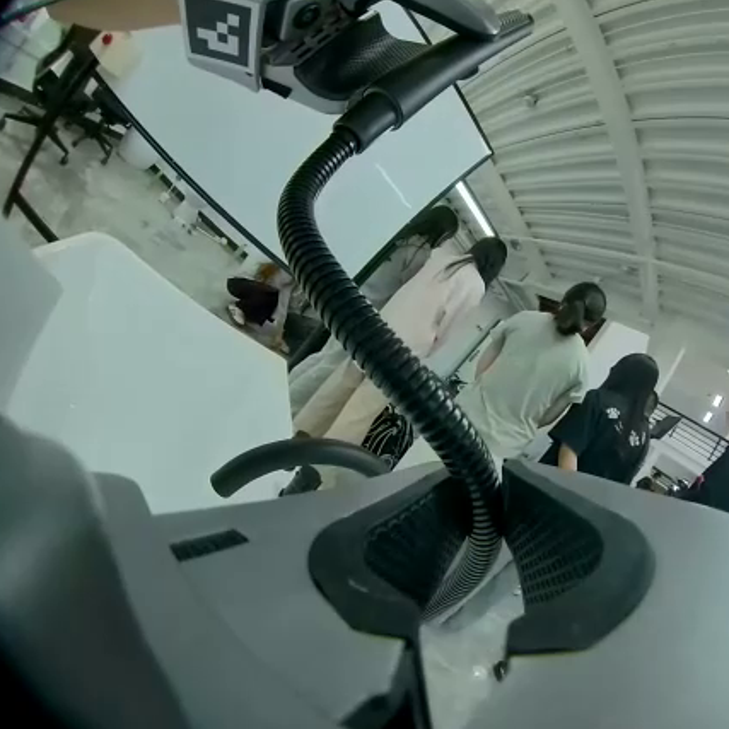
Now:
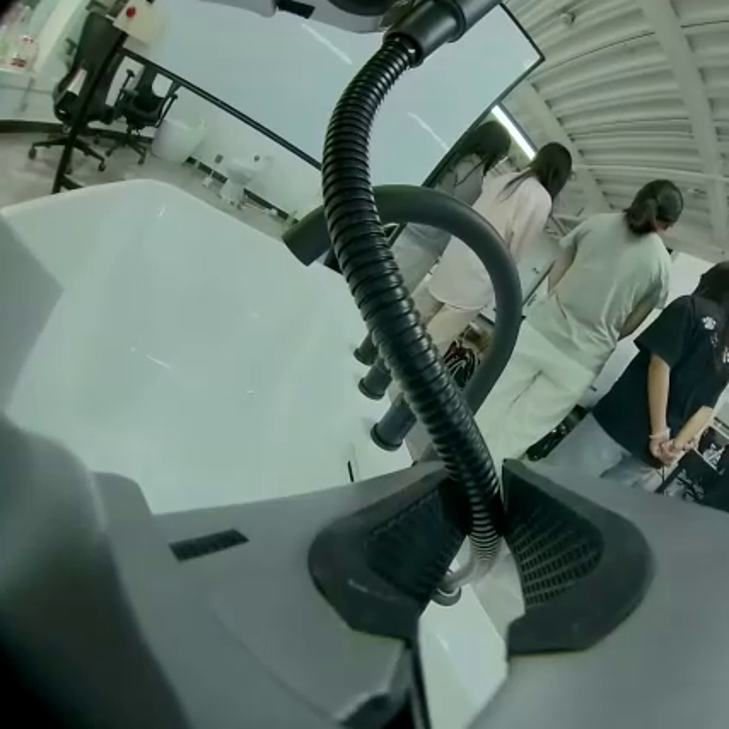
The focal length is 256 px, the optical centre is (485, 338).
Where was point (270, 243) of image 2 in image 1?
[206, 316]
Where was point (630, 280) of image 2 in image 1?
[549, 380]
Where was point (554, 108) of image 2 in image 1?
[507, 182]
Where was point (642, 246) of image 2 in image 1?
[565, 347]
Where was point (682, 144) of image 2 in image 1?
[619, 227]
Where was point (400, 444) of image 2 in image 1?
hidden
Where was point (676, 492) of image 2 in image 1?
hidden
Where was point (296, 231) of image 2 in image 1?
[220, 481]
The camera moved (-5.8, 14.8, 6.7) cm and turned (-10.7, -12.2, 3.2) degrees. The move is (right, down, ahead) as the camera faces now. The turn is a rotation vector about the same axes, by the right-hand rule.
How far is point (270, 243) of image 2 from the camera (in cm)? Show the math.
Match in image 1: (206, 316)
Lens distortion: too large to triangulate
Depth by eye: about 60.8 cm
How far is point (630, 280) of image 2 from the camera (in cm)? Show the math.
Match in image 1: (549, 380)
Lens distortion: too large to triangulate
Depth by eye: about 72.8 cm
